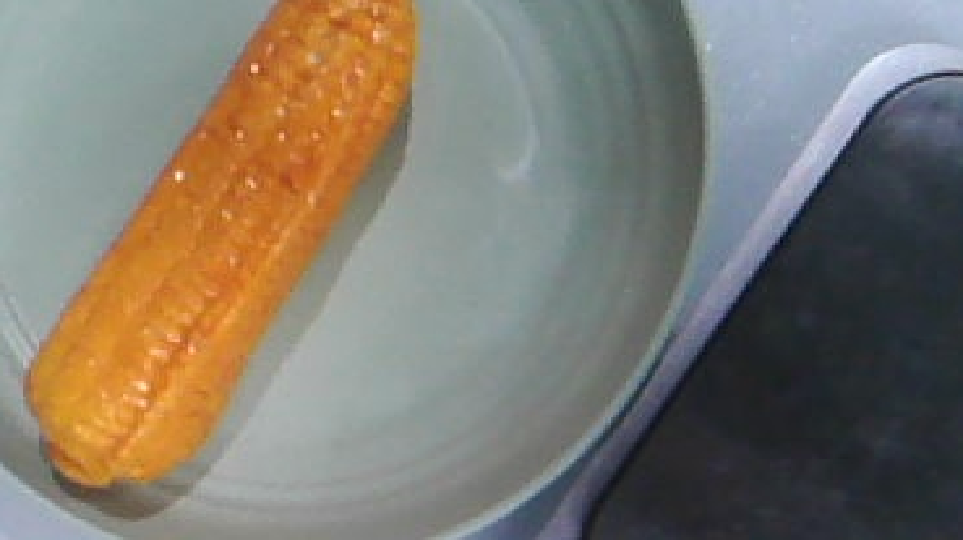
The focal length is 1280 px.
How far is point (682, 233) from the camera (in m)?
0.29
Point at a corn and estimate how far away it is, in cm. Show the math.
Position in the image: (139, 363)
Edges: (163, 171), (306, 267)
Size in the image = √((306 − 163)² + (267 − 171)²) = 172 px
Physical size ≈ 3.7 cm
Depth = focal length × physical size ÷ size in the image = 1280 × 3.7 ÷ 172 = 27.5 cm
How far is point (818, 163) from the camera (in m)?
0.28
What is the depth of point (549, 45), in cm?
30.8
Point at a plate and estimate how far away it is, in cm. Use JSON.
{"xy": [484, 311], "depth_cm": 30.9}
